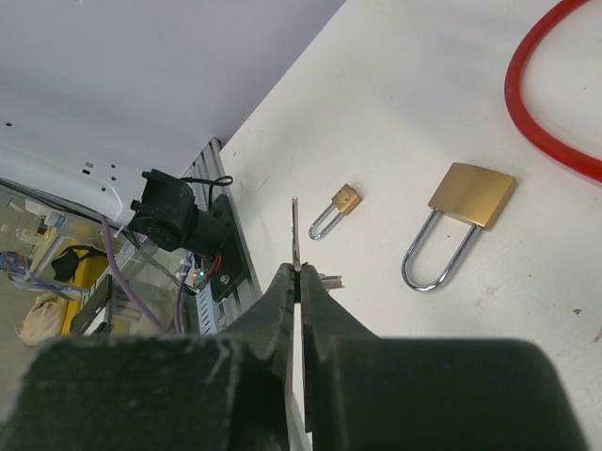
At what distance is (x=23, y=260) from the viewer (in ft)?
6.615

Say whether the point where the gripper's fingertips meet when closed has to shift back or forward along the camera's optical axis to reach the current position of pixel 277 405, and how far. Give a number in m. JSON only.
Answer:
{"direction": "back", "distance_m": 0.091}

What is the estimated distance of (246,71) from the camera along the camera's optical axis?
2.387 ft

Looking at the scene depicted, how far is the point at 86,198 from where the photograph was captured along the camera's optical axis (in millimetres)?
434

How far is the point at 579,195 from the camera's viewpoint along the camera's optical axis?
0.831ft

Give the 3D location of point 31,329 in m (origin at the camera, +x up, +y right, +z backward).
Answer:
(-0.643, -1.720, -2.299)

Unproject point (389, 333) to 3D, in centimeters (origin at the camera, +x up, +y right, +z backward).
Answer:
(-8.9, 7.4, -31.0)

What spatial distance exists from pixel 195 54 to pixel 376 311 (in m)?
0.594

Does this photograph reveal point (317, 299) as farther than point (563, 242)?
No

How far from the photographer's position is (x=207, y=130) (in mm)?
778

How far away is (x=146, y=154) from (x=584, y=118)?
2.428ft

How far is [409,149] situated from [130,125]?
580 millimetres

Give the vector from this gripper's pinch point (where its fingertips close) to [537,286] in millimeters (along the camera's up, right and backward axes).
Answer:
(-22, 163, -99)

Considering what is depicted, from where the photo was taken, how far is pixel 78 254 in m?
2.792

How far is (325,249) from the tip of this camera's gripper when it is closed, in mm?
257

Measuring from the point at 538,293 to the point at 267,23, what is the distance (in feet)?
2.150

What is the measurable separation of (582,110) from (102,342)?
0.351 m

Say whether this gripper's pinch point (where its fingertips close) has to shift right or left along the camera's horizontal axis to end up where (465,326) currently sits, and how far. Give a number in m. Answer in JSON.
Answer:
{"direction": "right", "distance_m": 0.122}

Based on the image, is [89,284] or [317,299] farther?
[89,284]

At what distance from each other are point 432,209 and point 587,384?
168 millimetres

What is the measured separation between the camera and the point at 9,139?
0.391 metres

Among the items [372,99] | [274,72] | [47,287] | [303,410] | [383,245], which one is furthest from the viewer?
[47,287]

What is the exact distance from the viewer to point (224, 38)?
67.8 cm

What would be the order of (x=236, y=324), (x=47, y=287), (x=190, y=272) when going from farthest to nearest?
(x=47, y=287), (x=190, y=272), (x=236, y=324)

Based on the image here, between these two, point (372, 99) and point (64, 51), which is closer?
point (372, 99)

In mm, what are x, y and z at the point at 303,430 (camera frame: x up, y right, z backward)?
(-41, 0, -74)

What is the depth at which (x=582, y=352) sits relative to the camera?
0.714ft
